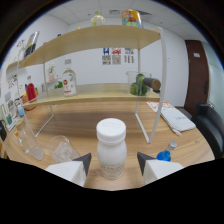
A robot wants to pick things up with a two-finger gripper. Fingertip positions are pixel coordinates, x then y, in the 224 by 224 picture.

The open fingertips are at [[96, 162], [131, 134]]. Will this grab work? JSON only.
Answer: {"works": true}

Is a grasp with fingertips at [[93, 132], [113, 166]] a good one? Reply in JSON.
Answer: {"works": true}

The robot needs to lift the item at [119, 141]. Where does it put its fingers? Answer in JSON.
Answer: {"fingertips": [[90, 144], [132, 143]]}

